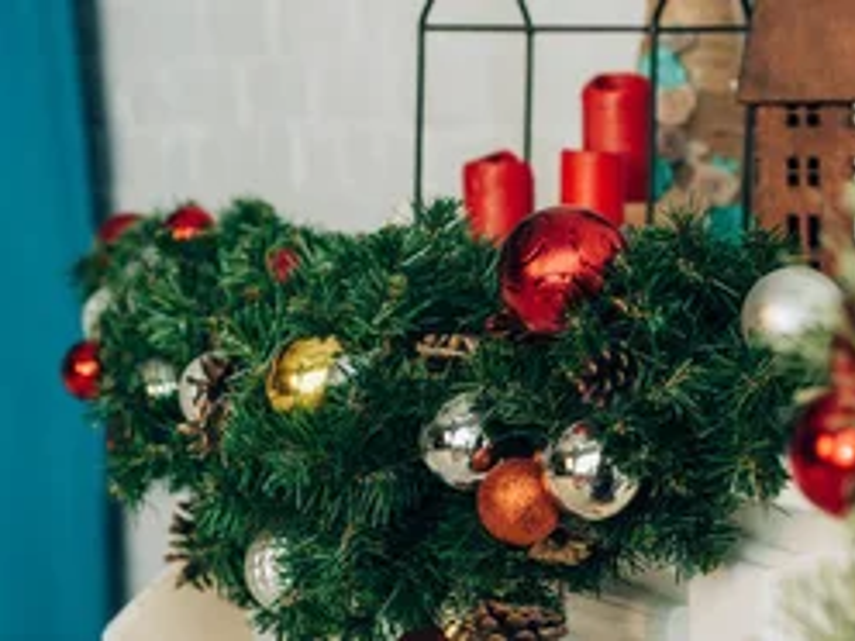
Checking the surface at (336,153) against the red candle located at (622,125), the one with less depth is the red candle located at (622,125).
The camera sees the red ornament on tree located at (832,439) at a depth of 1.40 m.
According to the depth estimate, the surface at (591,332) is 1.95 m from the camera.
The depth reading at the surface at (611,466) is 1.91 m.
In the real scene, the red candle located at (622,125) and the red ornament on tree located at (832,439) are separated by 1.23 m, point to point.
